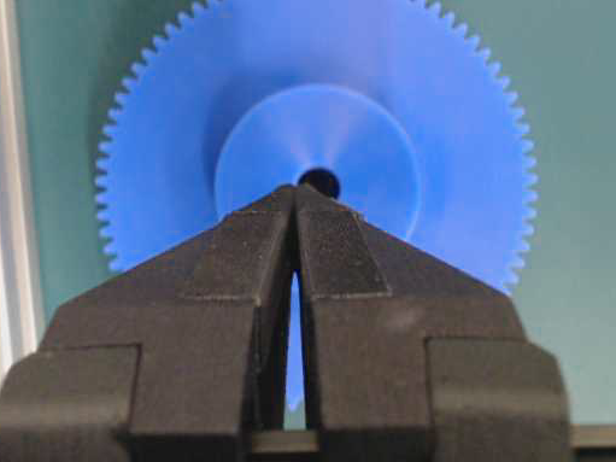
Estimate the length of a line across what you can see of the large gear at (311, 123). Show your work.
Real size ≈ 11.4 cm
Edges: (110, 112), (524, 135)
Apparent size = √((524 - 110)² + (135 - 112)²) = 415 px
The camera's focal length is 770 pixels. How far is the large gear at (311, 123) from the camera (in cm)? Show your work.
Depth = focal length · real size / apparent size = 770 · 11.4 / 415 = 21.2 cm
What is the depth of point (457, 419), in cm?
7.6
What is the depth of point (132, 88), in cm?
21.0
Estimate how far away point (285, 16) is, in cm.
21.1
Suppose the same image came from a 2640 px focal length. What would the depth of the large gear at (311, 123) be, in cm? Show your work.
Depth = focal length · real size / apparent size = 2640 · 11.4 / 415 = 72.5 cm
